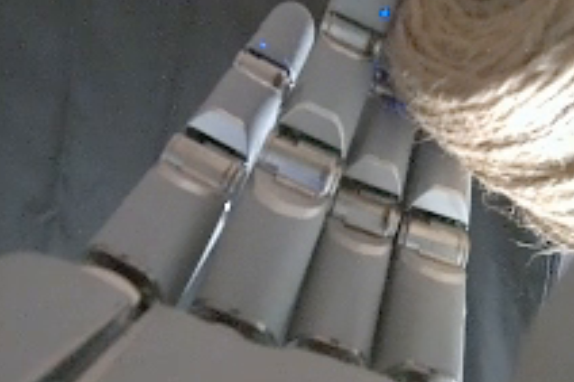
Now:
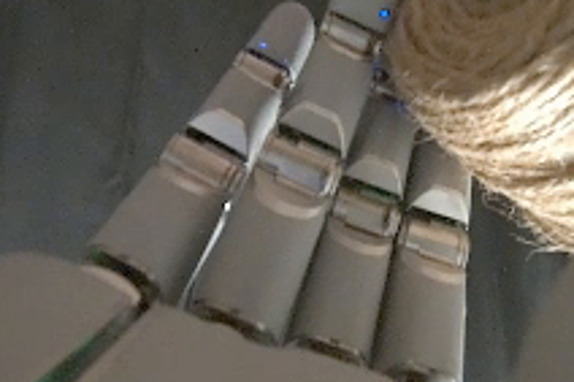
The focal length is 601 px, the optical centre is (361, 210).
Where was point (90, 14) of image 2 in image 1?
[17, 54]
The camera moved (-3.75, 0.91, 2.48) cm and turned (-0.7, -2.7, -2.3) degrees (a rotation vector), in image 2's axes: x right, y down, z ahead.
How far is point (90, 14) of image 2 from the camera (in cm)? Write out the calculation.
In image 1: (17, 54)
Lens distortion: small, but non-square pixels can throw off triangulation
Estimated depth: about 46.7 cm
